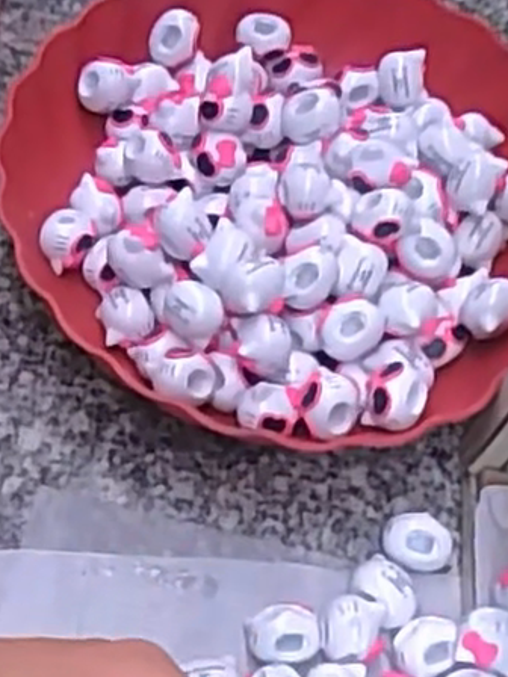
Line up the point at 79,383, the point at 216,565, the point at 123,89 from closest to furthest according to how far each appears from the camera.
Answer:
the point at 216,565
the point at 79,383
the point at 123,89

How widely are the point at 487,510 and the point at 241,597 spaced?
9.9 cm

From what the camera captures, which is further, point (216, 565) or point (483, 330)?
point (483, 330)

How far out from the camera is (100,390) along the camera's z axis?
1.424 ft

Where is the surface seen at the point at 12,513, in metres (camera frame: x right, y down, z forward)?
(-0.094, 0.068, 0.401)

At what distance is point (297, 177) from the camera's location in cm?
44.2

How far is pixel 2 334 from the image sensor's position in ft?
1.451

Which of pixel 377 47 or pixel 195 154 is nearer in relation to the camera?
pixel 195 154

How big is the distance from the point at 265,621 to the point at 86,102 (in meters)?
0.252

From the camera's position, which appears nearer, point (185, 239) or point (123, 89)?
point (185, 239)

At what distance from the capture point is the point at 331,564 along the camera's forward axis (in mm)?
408

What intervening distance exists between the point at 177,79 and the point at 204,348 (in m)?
0.158

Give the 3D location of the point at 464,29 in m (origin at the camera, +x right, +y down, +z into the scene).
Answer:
(0.100, -0.148, 0.524)

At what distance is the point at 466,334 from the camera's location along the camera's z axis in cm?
45.4

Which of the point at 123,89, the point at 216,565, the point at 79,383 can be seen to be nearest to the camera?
the point at 216,565

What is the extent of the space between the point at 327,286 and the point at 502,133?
0.140 meters

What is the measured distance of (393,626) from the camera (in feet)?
1.262

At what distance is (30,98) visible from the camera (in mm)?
462

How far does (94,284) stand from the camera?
0.447 metres

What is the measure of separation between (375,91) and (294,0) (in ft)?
0.193

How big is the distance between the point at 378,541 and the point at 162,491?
8.7 centimetres

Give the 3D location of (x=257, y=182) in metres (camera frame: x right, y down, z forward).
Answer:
(0.001, -0.066, 0.451)

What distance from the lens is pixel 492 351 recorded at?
45.6 centimetres
